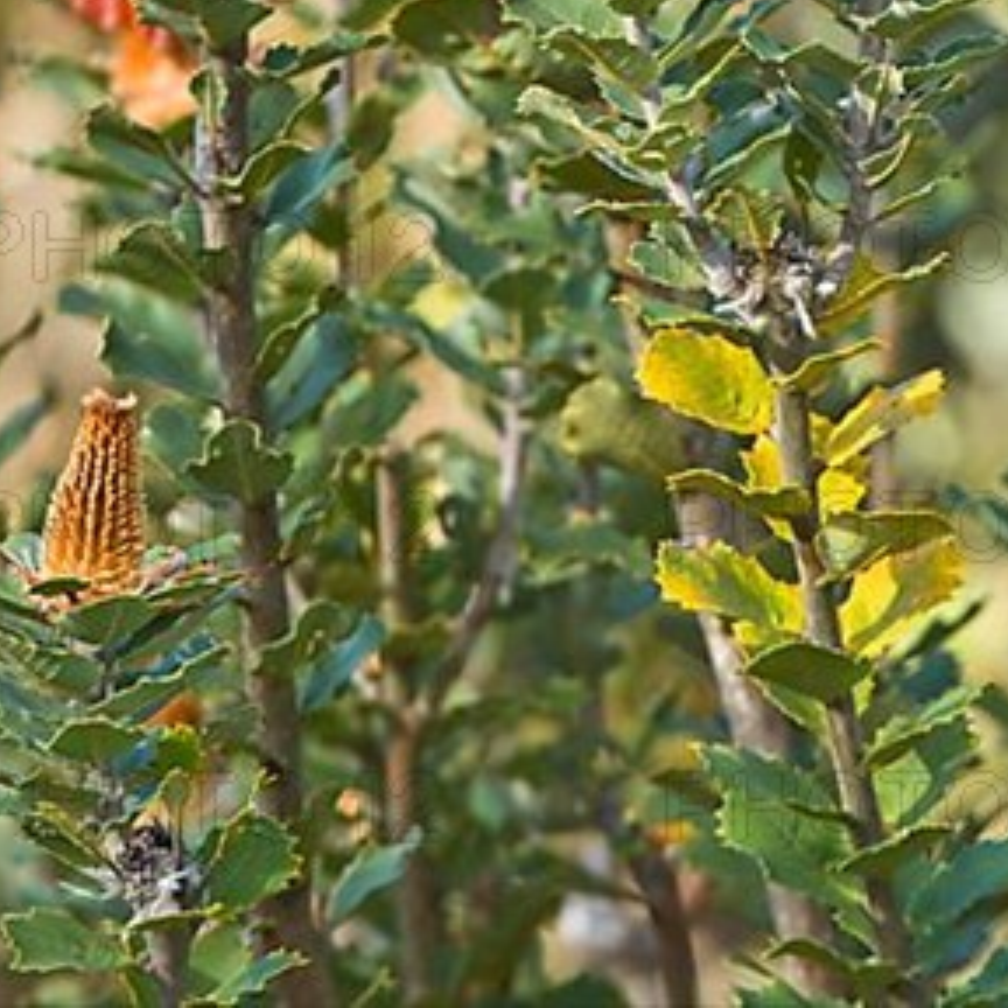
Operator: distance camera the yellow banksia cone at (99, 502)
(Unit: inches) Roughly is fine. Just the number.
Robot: 64
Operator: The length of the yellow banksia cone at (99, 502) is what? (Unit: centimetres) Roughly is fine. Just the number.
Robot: 7
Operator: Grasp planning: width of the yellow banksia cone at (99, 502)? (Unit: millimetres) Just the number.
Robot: 28
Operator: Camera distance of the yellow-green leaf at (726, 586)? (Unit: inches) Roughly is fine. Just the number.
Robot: 66
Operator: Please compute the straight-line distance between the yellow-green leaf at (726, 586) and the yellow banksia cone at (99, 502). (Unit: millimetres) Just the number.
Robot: 215
